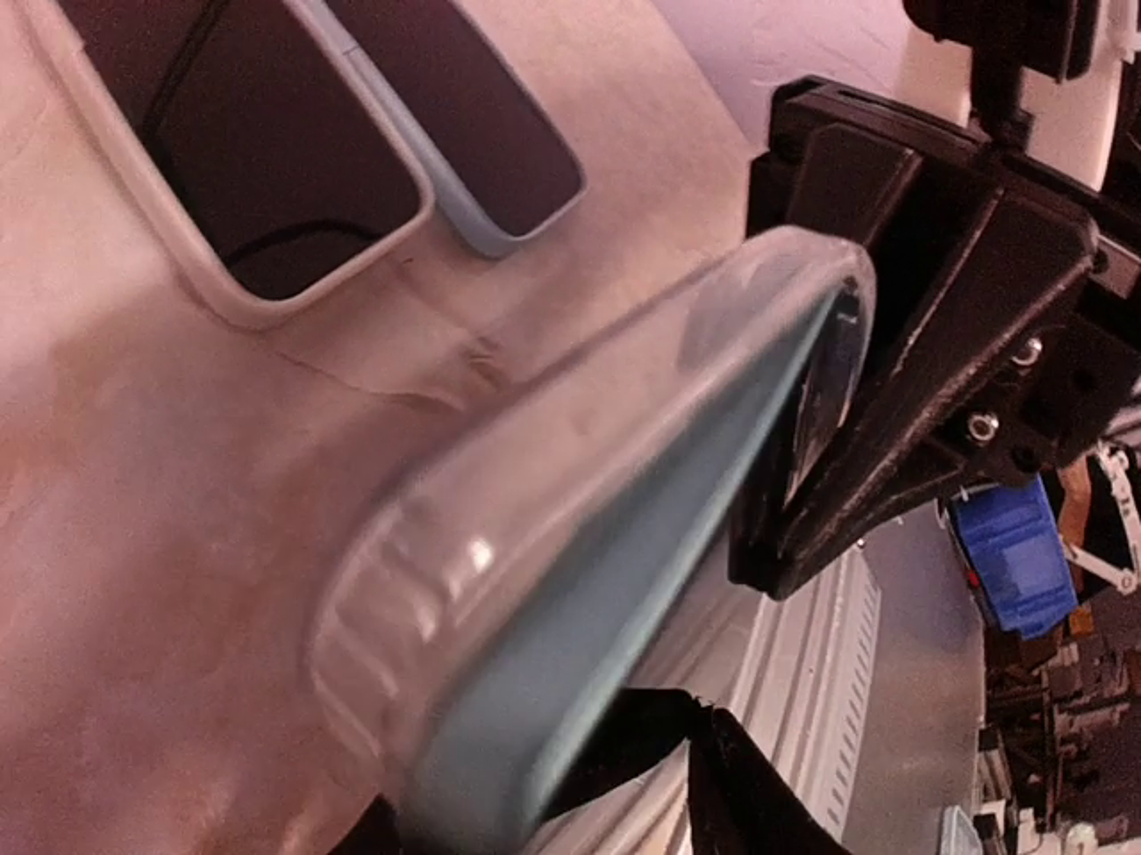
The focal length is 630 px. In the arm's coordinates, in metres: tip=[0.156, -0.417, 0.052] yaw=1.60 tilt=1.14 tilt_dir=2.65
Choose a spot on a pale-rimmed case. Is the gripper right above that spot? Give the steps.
Pale-rimmed case: pixel (252, 161)
Spot straight below the gripper: (417, 730)
Error right in the picture ~ -0.068 m
Error up in the picture ~ 0.116 m
Picture right, in the arm's axes = (cos(yaw), sin(yaw)) = (cos(1.60), sin(1.60)) = (-0.029, 1.000)
Picture up, in the arm's axes = (-sin(yaw), cos(yaw)) = (-1.000, -0.029)
Move = error right * picture right + error up * picture up = -0.068 * (-0.029, 1.000) + 0.116 * (-1.000, -0.029) = (-0.114, -0.071) m
Target = tip + move = (0.156, -0.417) + (-0.114, -0.071) = (0.042, -0.488) m
Distance to move = sqrt((-0.114)**2 + (-0.071)**2) = 0.134 m
Lined up (within 0.02 m)? 0.134 >= 0.02, so no
